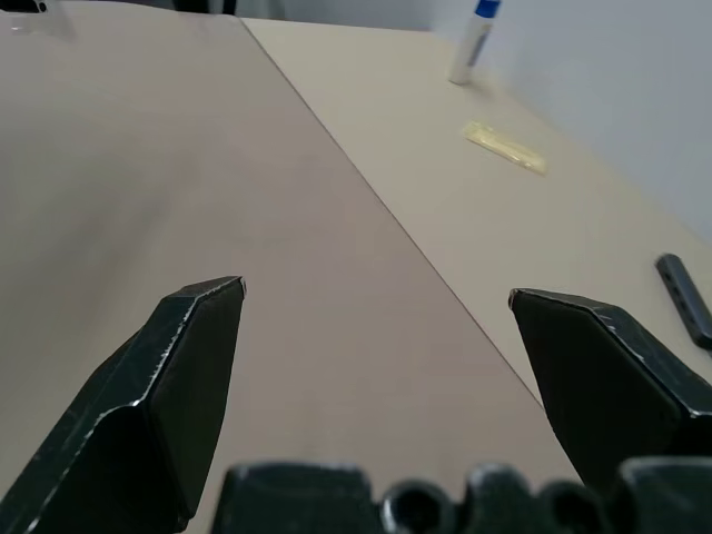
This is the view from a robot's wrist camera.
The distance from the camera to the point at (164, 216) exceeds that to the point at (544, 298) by 9 inches.
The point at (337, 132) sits 20 inches from the camera.
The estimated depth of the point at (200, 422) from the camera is 3 inches.
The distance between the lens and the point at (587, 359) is 3 inches.
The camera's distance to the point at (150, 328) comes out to 3 inches.
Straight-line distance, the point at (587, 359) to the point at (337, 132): 18 inches.
